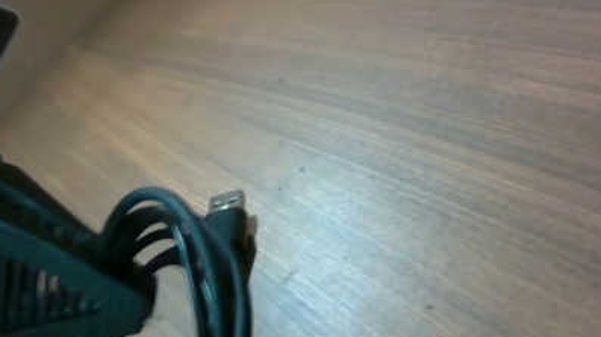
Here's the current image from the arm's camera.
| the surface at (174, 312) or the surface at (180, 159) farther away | surface at (180, 159) |
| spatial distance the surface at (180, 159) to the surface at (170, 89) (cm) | 13.4 |
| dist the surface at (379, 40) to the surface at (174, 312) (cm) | 30.1 |
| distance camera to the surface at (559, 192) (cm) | 31.2 |
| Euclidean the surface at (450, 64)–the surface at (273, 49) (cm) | 19.9 |
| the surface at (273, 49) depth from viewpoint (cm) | 54.0 |
